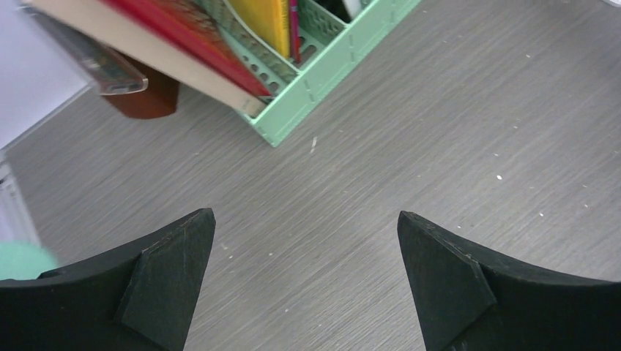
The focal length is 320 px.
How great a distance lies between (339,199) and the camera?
0.420 metres

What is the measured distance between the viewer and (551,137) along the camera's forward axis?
1.288ft

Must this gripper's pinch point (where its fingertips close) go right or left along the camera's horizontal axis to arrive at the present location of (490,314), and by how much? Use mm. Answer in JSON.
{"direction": "right", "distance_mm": 45}

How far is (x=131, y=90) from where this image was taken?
1.443 feet

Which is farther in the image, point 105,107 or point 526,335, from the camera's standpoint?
point 105,107

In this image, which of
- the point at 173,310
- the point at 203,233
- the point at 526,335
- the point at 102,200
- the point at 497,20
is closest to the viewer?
the point at 526,335

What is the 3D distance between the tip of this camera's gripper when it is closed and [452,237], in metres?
0.067

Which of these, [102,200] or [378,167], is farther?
[102,200]

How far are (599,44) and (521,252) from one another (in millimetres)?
293

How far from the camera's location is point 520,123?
0.403 metres

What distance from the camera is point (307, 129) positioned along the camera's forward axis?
451mm

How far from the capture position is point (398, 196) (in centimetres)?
40.8

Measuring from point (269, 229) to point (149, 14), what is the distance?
28.1 centimetres

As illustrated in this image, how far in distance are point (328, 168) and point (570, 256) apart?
302 mm

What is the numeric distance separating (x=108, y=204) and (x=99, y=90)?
169 millimetres

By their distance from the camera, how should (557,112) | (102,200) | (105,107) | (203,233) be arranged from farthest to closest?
(105,107) > (102,200) > (557,112) > (203,233)

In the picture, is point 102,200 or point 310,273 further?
point 102,200

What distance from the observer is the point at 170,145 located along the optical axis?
48.3cm

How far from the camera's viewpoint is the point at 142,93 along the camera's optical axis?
17.64 inches

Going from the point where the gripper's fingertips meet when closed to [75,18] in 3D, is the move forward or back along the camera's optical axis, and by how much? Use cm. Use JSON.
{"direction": "forward", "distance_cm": 4.2}

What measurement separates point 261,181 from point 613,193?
43.0 cm

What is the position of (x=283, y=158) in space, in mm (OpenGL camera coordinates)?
(-38, 25, -447)

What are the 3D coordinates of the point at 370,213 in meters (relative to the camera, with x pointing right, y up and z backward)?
(0.077, -0.048, -0.409)

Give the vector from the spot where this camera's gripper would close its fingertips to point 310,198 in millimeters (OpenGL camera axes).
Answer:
(3, -12, -278)

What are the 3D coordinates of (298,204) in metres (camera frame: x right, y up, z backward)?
(-0.016, -0.038, -0.428)

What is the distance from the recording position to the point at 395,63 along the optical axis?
1.480ft

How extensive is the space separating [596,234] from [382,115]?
285 mm
